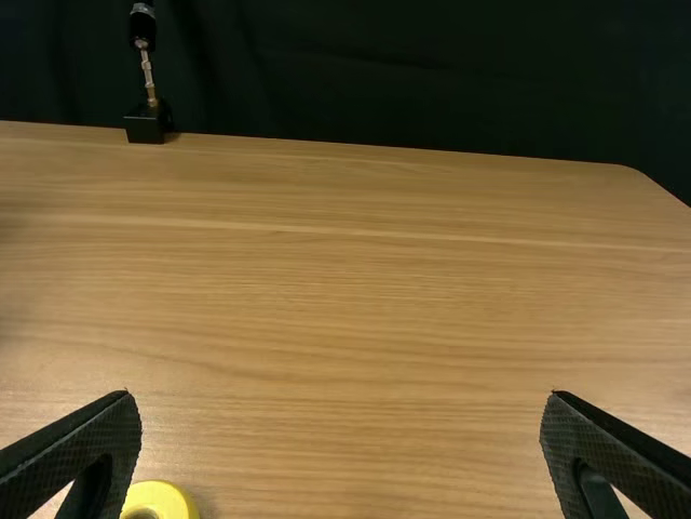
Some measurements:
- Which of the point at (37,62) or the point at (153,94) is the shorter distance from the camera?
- the point at (153,94)
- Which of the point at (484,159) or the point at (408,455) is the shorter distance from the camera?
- the point at (408,455)
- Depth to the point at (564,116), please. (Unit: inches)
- 26 in
